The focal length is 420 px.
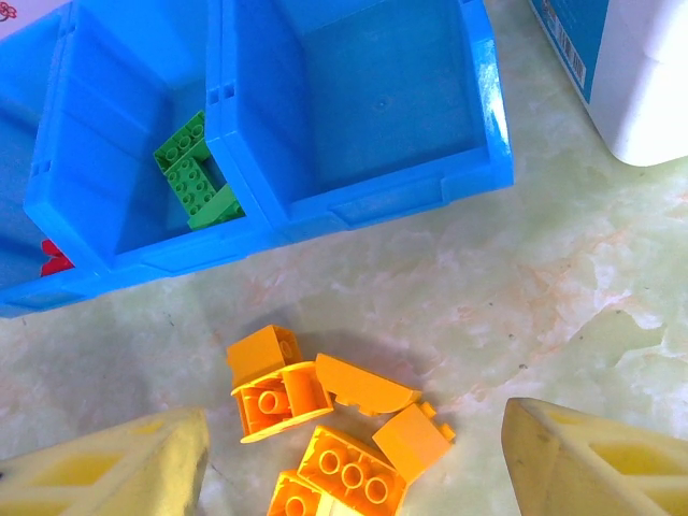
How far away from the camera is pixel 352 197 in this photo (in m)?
0.262

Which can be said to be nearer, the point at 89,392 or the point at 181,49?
the point at 89,392

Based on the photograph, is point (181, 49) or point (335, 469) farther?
point (181, 49)

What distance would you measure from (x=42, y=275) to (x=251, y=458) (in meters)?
0.261

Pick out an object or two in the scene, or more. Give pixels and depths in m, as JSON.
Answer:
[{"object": "orange legos", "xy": [339, 463], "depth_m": 0.247}]

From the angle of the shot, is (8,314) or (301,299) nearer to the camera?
(301,299)

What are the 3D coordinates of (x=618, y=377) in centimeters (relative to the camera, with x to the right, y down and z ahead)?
(15.0, 6.6, 22.9)

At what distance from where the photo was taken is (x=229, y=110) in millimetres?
244

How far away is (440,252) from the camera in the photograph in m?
0.289

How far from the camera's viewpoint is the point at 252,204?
267mm

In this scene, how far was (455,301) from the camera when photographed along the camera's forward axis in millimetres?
275

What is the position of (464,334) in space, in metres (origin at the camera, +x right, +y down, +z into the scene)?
(0.075, 0.048, 0.266)

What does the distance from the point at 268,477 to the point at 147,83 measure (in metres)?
0.373

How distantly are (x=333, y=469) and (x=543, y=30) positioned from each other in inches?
13.25

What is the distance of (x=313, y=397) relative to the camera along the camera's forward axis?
0.259m

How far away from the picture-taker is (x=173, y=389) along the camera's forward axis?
0.332 meters

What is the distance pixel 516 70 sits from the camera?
0.311 metres

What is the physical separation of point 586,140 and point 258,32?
23.9cm
